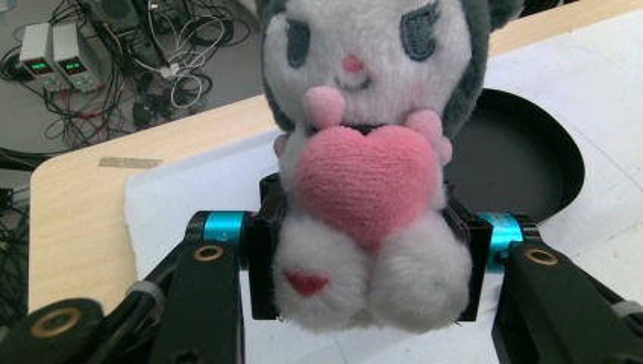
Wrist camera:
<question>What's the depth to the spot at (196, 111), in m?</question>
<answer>1.211 meters</answer>
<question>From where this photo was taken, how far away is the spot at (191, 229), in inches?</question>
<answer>3.3 inches</answer>
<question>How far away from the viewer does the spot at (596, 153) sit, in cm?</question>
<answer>34.6 centimeters</answer>
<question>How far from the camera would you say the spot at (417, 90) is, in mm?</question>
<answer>61 millimeters</answer>
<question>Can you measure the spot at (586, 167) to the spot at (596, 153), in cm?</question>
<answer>2.6 centimeters</answer>
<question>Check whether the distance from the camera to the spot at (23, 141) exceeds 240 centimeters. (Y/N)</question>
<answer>N</answer>
